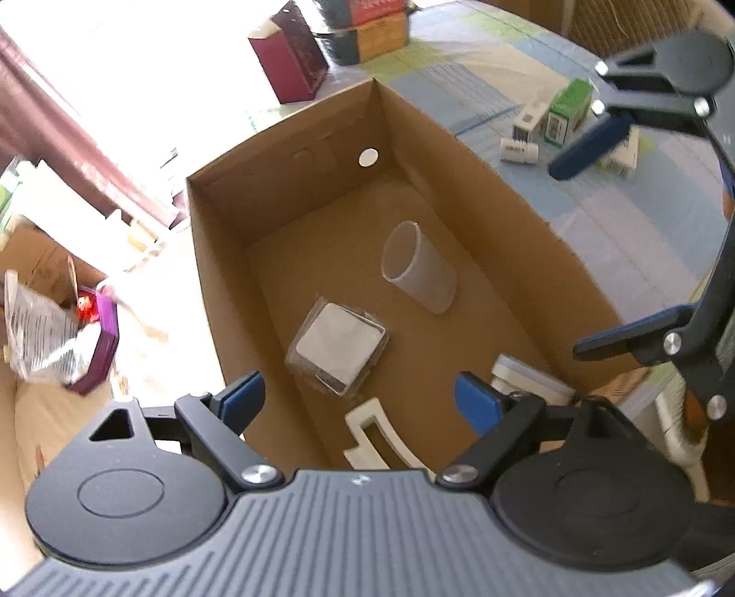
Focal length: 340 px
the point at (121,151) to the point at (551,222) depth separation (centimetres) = 87.8
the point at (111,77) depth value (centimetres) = 106.0
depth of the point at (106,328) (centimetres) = 70.6
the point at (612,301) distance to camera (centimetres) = 26.9
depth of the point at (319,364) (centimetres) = 27.0
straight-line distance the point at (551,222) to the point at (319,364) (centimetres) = 27.4
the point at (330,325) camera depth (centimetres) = 28.1
